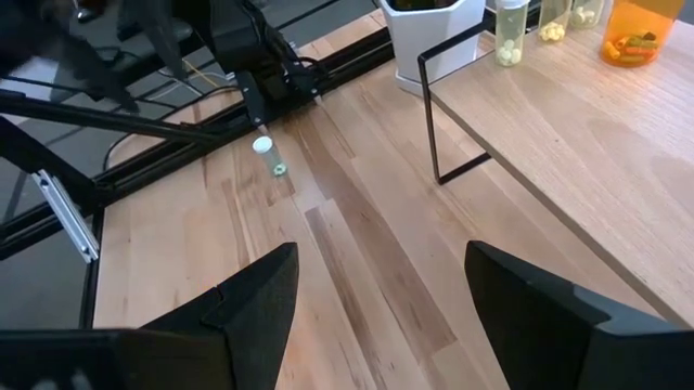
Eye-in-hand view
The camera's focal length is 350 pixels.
If you want to line up with the bottle at (510,21), is it a left or a right move? Answer: Right.
Forward distance along the gripper's pointing direction, fingertips to the white cap at (264,142) in inches? Answer: 14.9 inches.
left or right of the gripper, the white cap at (264,142)? Answer: Left.
